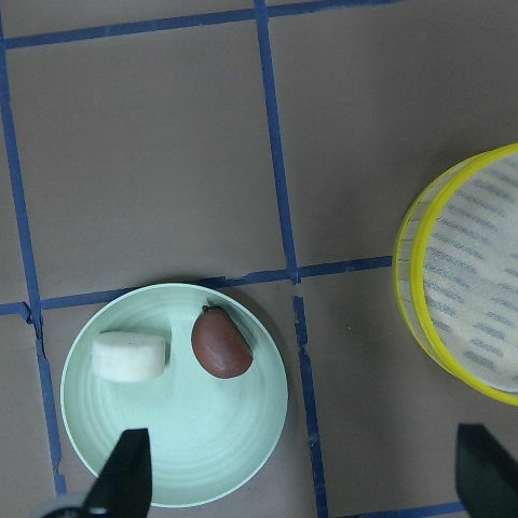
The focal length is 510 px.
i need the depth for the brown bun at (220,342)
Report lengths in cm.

43.7 cm

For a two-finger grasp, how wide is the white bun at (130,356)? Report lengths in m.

0.044 m

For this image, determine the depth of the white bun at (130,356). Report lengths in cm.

45.6 cm

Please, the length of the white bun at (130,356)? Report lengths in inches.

2.6 in

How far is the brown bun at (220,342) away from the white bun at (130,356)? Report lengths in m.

0.087 m

